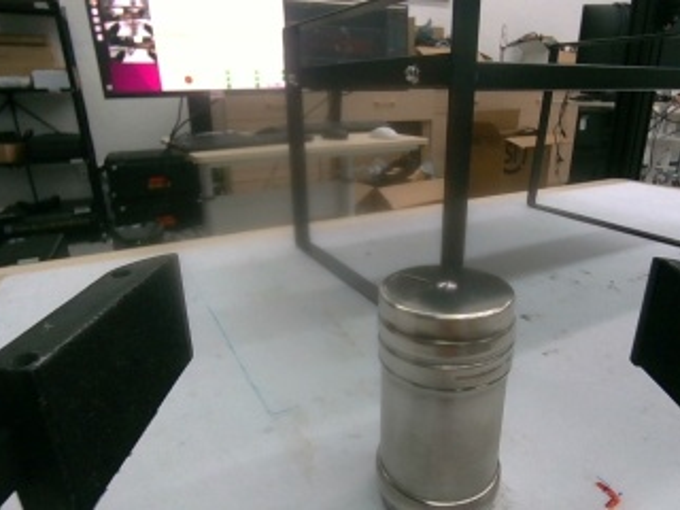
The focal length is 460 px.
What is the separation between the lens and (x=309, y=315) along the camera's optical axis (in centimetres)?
29.8

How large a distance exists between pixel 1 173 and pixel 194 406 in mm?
3096

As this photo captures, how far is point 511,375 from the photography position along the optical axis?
22.9cm

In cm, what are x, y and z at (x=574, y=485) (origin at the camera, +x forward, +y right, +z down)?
(16.5, 8.7, 8.5)

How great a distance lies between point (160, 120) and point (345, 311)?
2.894 m

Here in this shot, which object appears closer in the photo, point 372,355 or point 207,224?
point 372,355

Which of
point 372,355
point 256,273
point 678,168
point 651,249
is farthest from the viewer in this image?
point 678,168

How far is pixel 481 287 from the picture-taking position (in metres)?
0.138

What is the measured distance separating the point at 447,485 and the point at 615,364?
147 millimetres

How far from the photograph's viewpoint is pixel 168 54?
149.6 cm

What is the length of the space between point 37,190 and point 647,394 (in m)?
3.194

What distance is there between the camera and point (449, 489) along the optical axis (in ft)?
0.463

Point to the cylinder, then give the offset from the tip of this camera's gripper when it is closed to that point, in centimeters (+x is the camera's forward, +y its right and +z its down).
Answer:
(447,385), offset (1.5, 1.5, 2.9)

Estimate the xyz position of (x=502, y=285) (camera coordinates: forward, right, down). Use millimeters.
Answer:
(139, 50, 9)

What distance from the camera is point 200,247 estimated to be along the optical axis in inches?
16.92

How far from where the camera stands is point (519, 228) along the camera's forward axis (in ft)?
1.516

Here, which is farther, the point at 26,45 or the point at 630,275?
the point at 26,45

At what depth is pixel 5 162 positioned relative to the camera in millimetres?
2462
